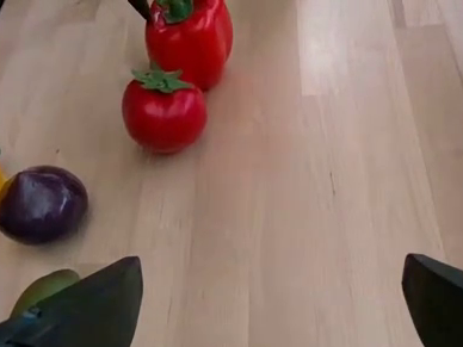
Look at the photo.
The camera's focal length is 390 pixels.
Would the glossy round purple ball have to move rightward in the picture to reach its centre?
yes
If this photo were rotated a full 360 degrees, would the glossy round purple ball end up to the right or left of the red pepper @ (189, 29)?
left
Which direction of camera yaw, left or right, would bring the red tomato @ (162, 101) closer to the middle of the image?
left
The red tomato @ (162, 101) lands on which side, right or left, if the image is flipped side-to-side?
right
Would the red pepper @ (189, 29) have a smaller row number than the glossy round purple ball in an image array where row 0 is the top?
yes
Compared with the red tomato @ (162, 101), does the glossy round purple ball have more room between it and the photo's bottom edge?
no
